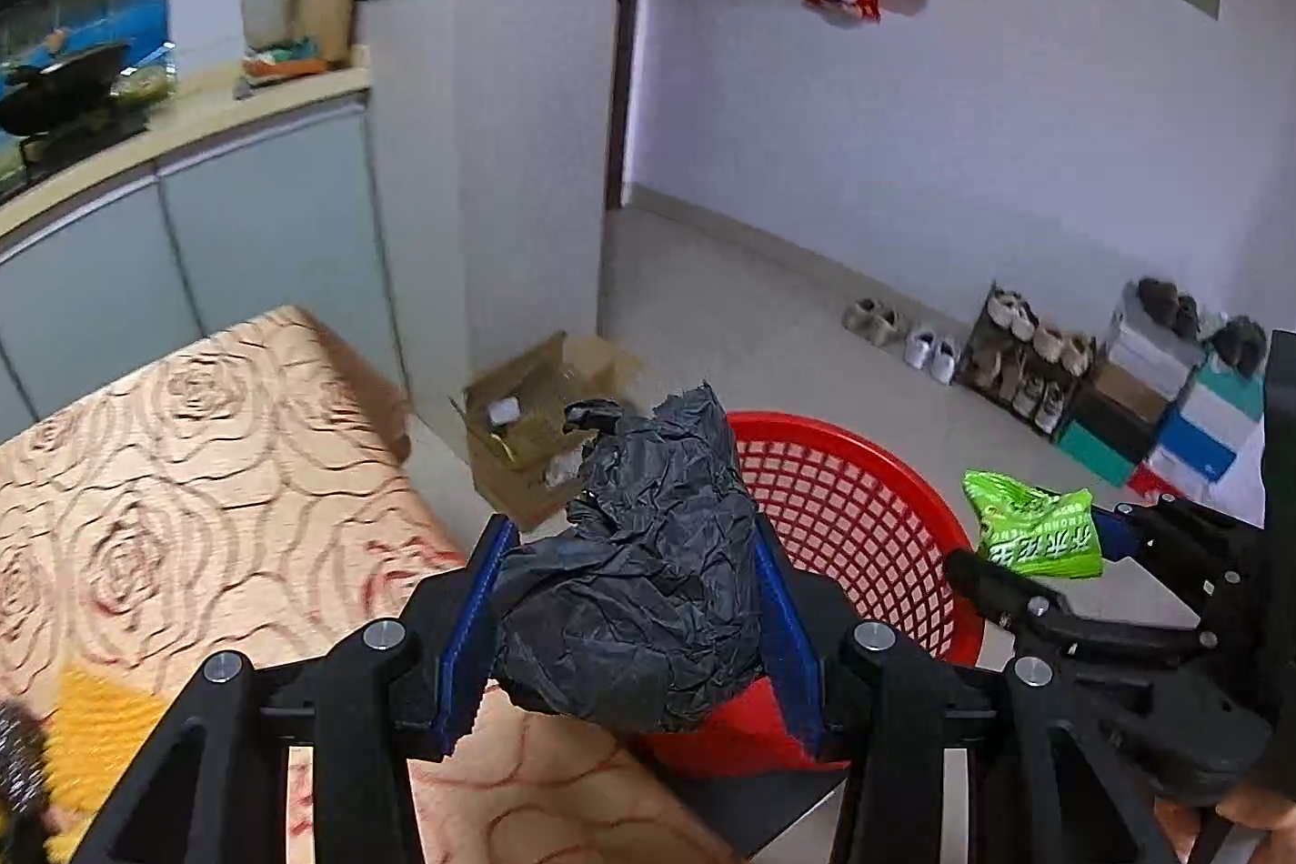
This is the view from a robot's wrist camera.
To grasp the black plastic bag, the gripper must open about 0.046 meters.
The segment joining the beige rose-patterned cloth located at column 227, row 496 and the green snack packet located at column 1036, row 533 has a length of 0.364 meters.
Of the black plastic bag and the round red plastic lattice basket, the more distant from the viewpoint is the round red plastic lattice basket.
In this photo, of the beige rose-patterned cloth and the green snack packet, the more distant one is the beige rose-patterned cloth.
